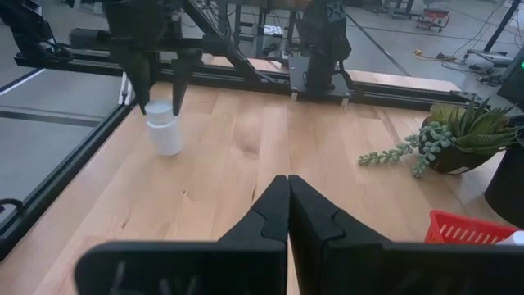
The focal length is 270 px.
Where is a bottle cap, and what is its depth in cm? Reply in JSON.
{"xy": [159, 107], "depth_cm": 33.1}
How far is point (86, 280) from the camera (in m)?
0.036
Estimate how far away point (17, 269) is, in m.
0.245
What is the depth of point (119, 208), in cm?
30.6
